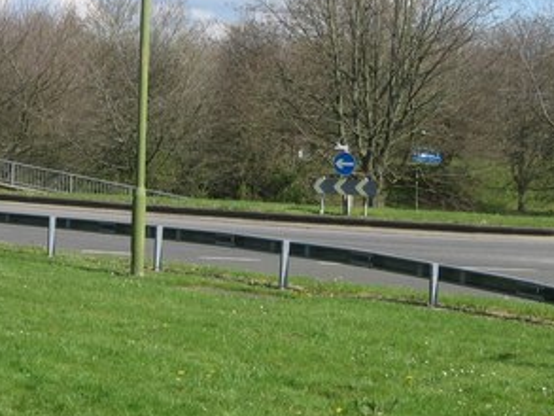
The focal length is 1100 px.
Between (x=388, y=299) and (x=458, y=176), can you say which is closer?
(x=388, y=299)

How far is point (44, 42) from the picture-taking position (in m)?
55.7

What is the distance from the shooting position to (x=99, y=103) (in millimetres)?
52912

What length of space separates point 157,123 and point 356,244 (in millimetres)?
30687

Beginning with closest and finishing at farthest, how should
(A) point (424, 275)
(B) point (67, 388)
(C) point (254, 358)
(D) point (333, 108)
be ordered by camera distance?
1. (B) point (67, 388)
2. (C) point (254, 358)
3. (A) point (424, 275)
4. (D) point (333, 108)

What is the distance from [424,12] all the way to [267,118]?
785cm

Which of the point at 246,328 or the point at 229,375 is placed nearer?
the point at 229,375

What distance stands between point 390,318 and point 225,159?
4034cm

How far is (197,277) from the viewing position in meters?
15.2

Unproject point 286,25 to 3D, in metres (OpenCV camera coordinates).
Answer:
(0.36, -6.98, 41.91)

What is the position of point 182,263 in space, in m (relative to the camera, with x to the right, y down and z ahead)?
(-1.49, 0.88, 17.36)

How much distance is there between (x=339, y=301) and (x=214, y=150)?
39.5m

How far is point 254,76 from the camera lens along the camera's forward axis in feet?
153

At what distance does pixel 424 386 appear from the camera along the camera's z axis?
26.2ft

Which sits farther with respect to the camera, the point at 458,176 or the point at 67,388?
the point at 458,176

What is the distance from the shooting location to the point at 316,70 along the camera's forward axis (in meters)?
42.0

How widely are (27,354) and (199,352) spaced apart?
139cm

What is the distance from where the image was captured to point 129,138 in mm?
51849

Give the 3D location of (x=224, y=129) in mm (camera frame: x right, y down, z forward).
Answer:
(-2483, -3678, 51418)

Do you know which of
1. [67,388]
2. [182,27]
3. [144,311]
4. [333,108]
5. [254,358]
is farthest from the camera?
[182,27]

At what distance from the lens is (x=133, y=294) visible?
1218 centimetres

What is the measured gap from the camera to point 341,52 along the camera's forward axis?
41.6 meters

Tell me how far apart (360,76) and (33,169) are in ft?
45.0
